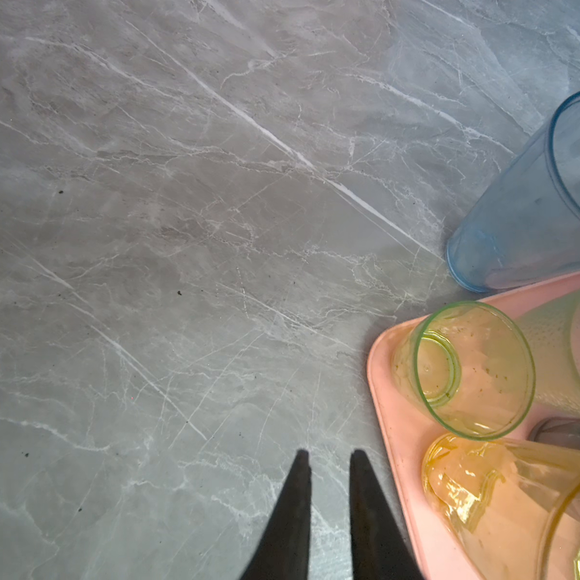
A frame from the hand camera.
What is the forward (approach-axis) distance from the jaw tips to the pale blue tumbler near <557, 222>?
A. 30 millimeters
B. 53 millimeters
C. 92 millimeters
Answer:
C. 92 millimeters
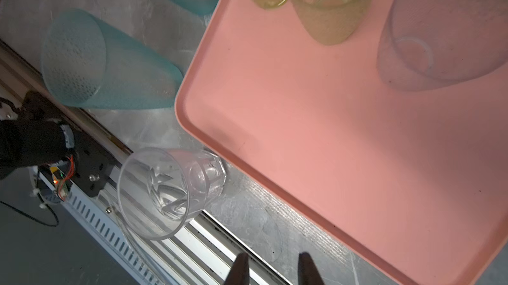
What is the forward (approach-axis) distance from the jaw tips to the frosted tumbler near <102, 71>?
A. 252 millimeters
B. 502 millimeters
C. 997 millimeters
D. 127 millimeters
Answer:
D. 127 millimeters
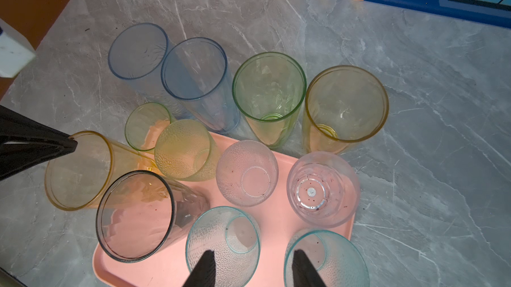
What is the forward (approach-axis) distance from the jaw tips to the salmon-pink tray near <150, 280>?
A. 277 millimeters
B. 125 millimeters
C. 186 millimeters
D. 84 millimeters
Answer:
B. 125 millimeters
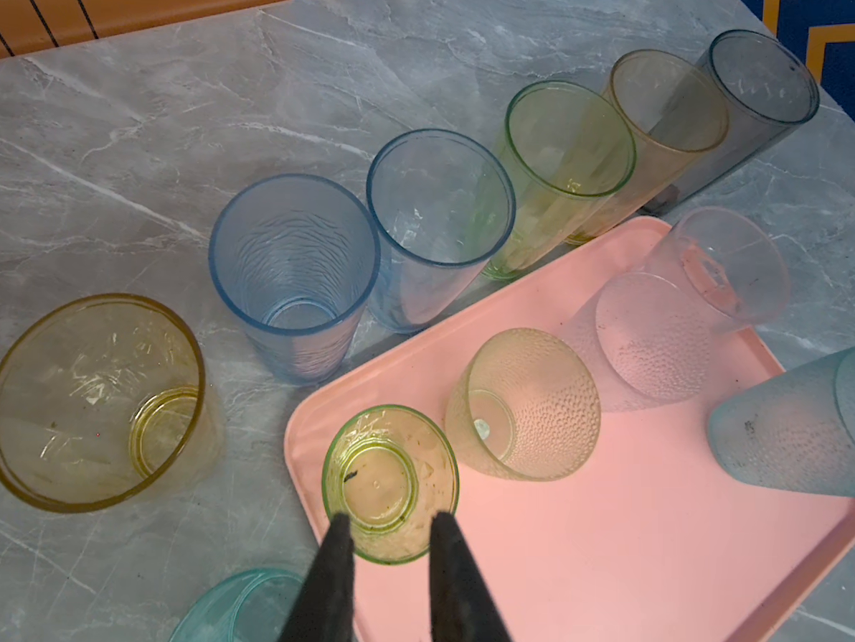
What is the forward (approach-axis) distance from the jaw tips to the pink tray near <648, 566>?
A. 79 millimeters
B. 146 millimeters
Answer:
B. 146 millimeters
